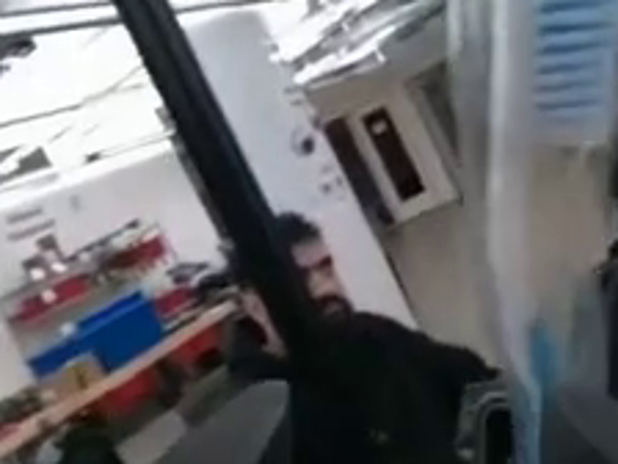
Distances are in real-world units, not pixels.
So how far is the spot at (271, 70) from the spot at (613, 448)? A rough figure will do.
Somewhere around 474 centimetres.
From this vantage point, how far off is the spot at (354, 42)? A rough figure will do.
Roughly 516 centimetres from the viewpoint.
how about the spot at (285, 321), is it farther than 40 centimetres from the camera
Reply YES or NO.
YES
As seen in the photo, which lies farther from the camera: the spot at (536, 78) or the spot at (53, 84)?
I think the spot at (53, 84).
